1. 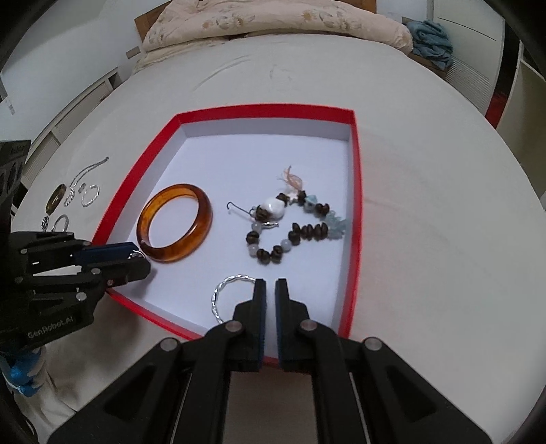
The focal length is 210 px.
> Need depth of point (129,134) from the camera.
30.8 centimeters
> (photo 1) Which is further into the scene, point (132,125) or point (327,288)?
Point (132,125)
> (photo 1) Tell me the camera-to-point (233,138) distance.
21.6 centimeters
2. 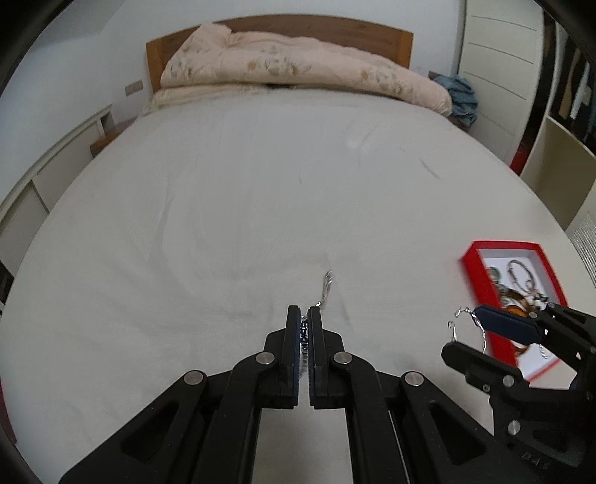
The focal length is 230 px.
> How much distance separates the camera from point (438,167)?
46.5 centimeters
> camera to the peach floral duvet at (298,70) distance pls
85.0 centimeters
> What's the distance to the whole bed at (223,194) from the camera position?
36.0 centimeters
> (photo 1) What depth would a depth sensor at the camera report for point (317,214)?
15.1 centimeters
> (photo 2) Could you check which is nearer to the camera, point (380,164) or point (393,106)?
Point (380,164)
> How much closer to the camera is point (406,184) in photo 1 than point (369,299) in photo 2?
8.0 centimeters
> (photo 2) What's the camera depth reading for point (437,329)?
21.6 centimeters
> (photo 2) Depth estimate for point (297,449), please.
14.4 centimeters
